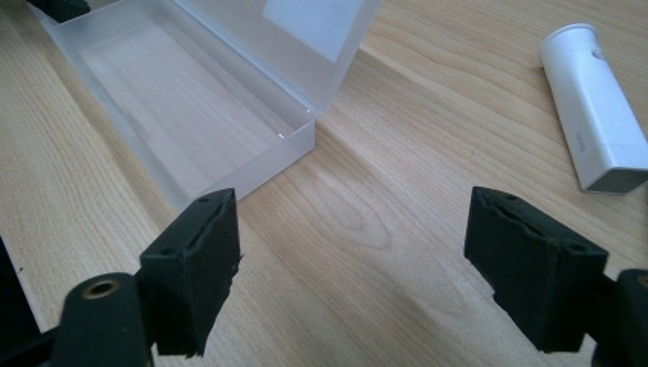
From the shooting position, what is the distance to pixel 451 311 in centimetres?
12.1

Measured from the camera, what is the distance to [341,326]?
0.392ft

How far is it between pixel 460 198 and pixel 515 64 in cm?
10.4

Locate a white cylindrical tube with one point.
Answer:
(596, 130)

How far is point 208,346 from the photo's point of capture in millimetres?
118

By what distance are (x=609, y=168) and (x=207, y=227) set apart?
15.1 cm

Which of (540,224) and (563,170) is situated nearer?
(540,224)

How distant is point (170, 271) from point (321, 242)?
0.264ft

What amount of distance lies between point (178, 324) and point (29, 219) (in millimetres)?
133

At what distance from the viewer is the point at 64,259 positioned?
0.452 ft

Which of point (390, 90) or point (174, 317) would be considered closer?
point (174, 317)

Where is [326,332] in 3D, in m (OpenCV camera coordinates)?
(0.001, 0.054, 0.119)

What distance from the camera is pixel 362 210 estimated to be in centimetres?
14.5

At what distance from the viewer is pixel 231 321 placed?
0.400 feet

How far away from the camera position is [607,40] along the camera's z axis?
0.669 feet

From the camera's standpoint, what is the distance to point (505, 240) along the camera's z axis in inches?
3.07

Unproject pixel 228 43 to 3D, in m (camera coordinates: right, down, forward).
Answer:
(-0.057, -0.084, 0.199)

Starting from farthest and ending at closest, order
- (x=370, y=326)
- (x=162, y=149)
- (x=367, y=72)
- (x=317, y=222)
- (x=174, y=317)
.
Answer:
(x=367, y=72)
(x=162, y=149)
(x=317, y=222)
(x=370, y=326)
(x=174, y=317)
